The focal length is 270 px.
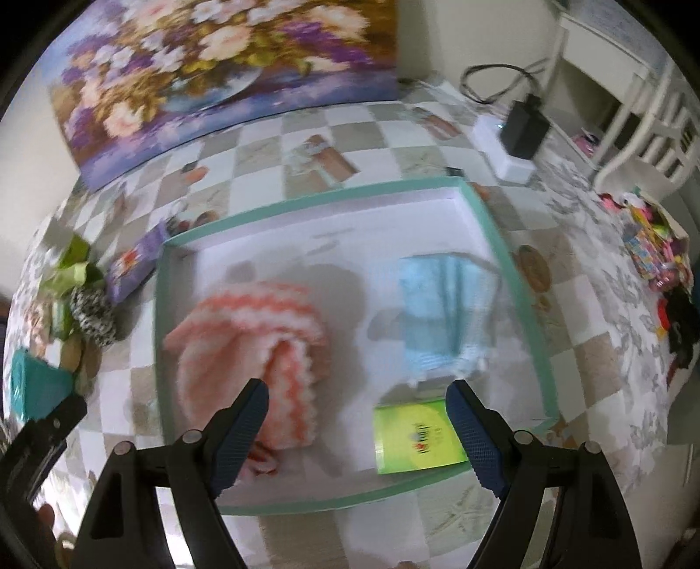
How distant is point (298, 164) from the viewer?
0.27 m

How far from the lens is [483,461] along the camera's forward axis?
7.1cm

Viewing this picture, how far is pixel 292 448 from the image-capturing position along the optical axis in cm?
17.2

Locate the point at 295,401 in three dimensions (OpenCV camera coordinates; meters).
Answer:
(-0.035, 0.056, 0.153)

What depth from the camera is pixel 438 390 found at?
0.18 metres

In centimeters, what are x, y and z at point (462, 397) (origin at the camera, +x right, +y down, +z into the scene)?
(4.2, 3.4, 9.4)

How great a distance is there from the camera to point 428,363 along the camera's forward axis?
0.17 m

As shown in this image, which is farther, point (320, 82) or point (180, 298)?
point (320, 82)

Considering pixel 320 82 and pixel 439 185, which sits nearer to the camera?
pixel 439 185

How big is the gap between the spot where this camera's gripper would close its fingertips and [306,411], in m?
0.05

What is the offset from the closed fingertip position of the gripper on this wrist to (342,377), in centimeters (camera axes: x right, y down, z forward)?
(-1.0, 1.3, 6.0)

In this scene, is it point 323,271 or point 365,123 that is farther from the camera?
point 365,123

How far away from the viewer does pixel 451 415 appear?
0.338 feet

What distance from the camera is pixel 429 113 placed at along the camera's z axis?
30.9 centimetres

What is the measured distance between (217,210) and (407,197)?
19.8 centimetres

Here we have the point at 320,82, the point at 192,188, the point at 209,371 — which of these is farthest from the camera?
the point at 320,82

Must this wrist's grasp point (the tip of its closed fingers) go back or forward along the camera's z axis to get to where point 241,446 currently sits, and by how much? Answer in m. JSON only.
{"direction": "back", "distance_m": 0.048}

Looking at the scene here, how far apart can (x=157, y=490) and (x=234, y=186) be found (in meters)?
0.32

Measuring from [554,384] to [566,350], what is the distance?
67mm

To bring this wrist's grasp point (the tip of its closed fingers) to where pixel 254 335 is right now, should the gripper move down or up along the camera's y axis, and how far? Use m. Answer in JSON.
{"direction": "up", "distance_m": 0.021}

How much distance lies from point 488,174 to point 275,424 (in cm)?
33.6

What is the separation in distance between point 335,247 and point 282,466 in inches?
7.10

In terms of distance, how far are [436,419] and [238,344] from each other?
133 mm

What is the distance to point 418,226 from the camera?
0.23m

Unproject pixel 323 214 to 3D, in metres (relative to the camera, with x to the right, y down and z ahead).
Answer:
(-0.028, -0.085, 0.232)

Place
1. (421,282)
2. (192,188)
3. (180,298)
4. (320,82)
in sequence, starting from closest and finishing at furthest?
(421,282) → (180,298) → (192,188) → (320,82)

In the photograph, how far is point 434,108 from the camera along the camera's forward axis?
1.036 feet
